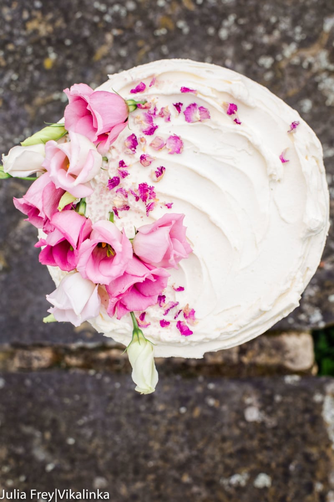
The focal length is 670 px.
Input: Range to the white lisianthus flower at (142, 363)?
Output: 0.466 metres from the camera.
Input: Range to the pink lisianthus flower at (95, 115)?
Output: 0.448 metres from the camera.
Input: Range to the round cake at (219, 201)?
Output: 0.504 metres from the camera.
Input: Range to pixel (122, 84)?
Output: 0.513 metres from the camera.
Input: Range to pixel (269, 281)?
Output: 0.523 metres from the camera.
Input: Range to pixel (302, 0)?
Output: 0.656 metres from the camera.
